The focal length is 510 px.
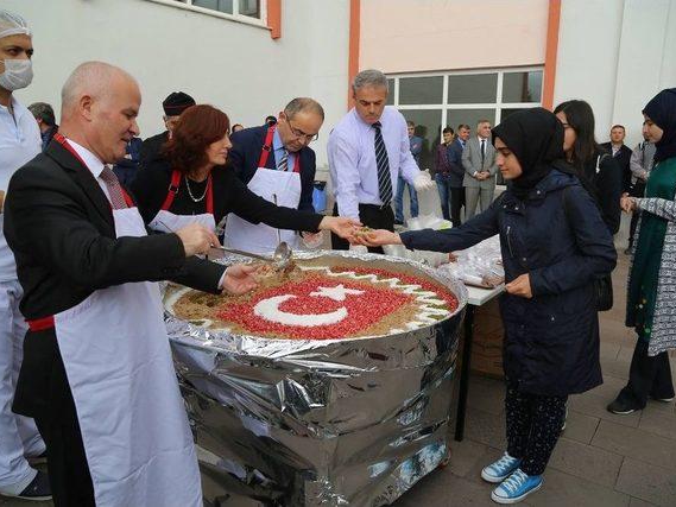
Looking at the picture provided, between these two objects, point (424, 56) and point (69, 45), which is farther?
point (424, 56)

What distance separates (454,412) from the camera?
3280mm

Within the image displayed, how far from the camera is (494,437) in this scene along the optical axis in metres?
2.98

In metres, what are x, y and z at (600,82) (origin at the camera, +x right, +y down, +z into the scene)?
(4.41, -2.87, 8.65)

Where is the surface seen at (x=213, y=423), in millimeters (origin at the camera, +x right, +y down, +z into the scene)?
(-495, 673, 2040)

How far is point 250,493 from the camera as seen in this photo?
2.06 m

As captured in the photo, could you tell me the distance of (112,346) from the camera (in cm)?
150

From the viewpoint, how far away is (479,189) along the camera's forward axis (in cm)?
945

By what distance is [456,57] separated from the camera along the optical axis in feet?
33.2

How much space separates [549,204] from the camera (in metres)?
2.14

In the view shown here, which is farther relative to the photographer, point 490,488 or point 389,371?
point 490,488

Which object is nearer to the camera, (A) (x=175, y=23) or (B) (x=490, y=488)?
(B) (x=490, y=488)

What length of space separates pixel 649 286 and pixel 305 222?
202 centimetres

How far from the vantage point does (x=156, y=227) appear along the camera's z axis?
251cm

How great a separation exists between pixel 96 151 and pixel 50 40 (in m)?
7.91

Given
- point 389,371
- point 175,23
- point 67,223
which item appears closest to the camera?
point 67,223

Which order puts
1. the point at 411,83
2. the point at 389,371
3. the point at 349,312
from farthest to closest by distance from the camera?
1. the point at 411,83
2. the point at 349,312
3. the point at 389,371

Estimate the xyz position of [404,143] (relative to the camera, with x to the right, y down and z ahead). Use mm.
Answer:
(520, -863, 4024)

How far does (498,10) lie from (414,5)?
70.5 inches

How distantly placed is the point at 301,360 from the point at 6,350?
1.51 meters

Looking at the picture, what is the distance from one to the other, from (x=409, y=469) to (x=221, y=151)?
5.61ft

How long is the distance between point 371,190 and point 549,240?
1.83 metres

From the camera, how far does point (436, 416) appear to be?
2.29 m
